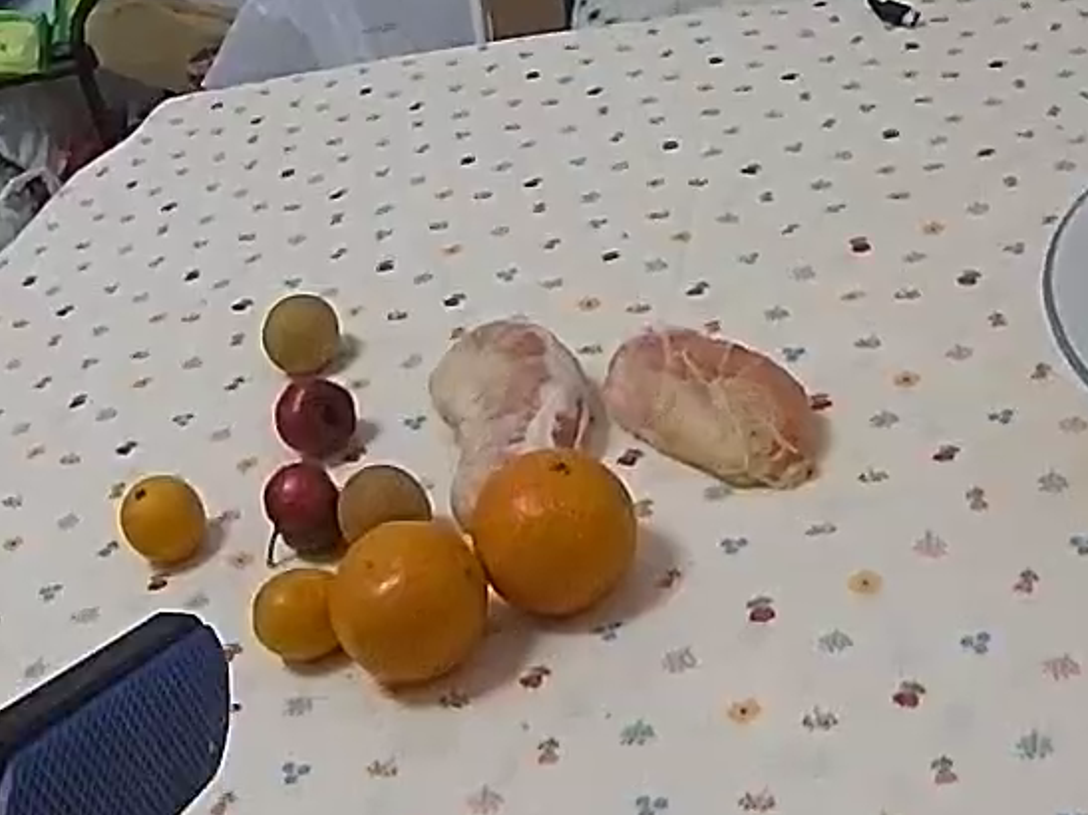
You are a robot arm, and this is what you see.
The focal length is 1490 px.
- depth reading for the smaller orange at (557,525): 14 inches
